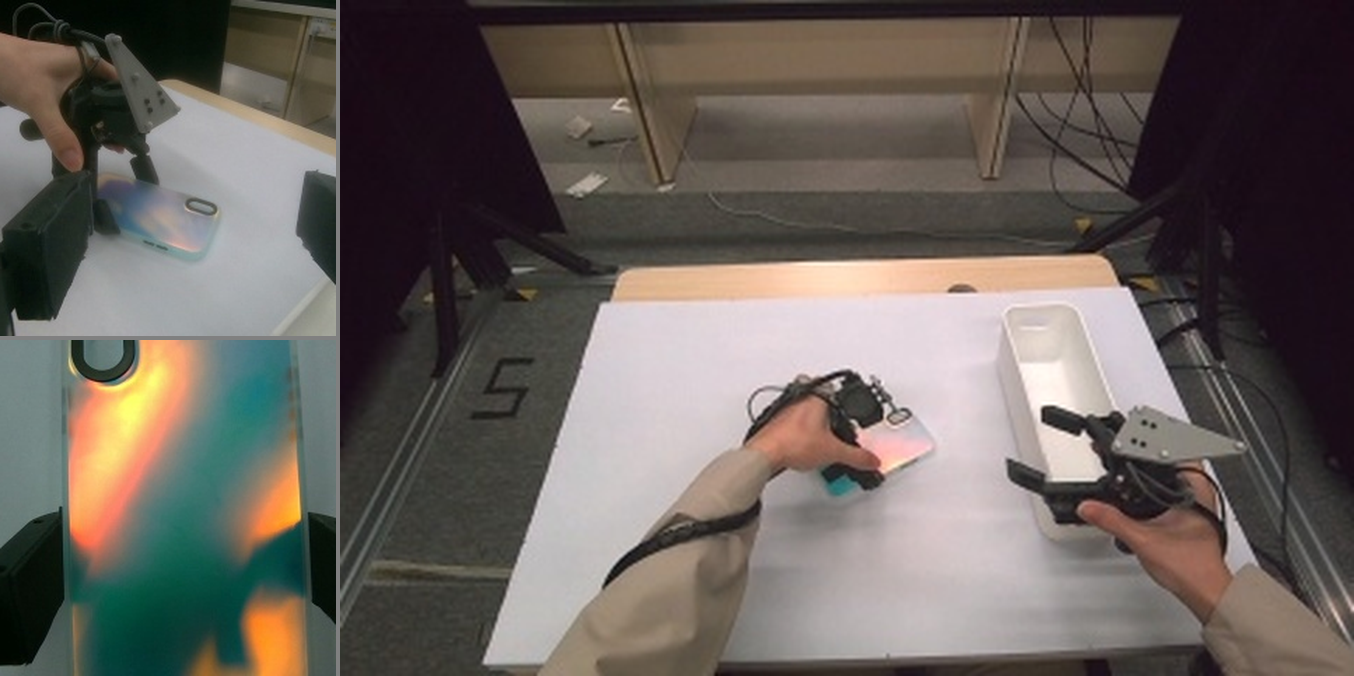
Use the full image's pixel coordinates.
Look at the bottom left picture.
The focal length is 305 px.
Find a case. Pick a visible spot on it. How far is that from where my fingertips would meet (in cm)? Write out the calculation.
Where the fingertips would meet: at (185, 528), depth ≈ 11.4 cm
Case: at (185, 514), depth ≈ 8.6 cm
Forward = object depth - fingertip depth = 8.6 - 11.4 = -2.8 cm
Right of the fingertips ≈ -0.2 cm
Down from the fingertips ≈ -0.6 cm
Total distance = √(forward² + right² + down²) = √((-2.8)² + (-0.2)² + (-0.6)²) = 2.9 cm
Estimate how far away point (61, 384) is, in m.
0.109
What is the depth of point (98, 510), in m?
0.086
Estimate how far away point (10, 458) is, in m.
0.108
